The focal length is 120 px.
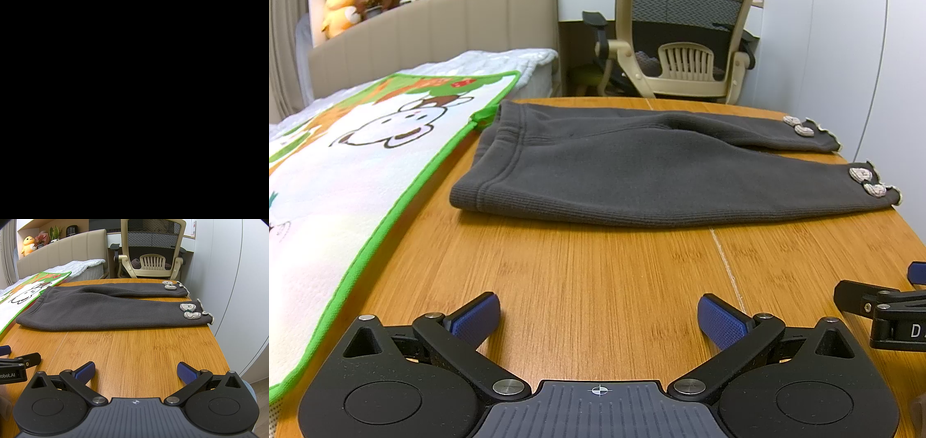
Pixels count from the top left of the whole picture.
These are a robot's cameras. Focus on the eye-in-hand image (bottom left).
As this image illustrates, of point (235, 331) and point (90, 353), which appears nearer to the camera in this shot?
point (90, 353)

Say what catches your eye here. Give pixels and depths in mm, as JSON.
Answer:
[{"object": "white wall", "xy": [227, 286], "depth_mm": 605}, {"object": "beige office chair", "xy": [151, 253], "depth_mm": 791}]

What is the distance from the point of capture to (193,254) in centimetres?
104.2

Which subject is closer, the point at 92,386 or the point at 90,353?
the point at 92,386

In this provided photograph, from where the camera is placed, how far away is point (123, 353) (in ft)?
0.584

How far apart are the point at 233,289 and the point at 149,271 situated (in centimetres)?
58.7

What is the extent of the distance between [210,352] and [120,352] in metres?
0.141

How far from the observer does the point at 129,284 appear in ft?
1.136

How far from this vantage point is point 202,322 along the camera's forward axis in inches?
8.70

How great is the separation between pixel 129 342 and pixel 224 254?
0.895 meters

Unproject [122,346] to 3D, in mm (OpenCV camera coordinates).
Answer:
(-18, 18, 188)

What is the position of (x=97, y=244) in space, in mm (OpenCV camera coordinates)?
(-366, -882, 977)

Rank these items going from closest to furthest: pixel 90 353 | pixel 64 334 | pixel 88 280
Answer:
pixel 90 353
pixel 64 334
pixel 88 280

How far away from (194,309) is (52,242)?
6.401ft

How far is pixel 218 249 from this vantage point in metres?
0.602

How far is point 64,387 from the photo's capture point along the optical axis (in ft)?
0.257

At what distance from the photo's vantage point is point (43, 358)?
0.541 ft

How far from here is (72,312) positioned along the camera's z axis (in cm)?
24.9
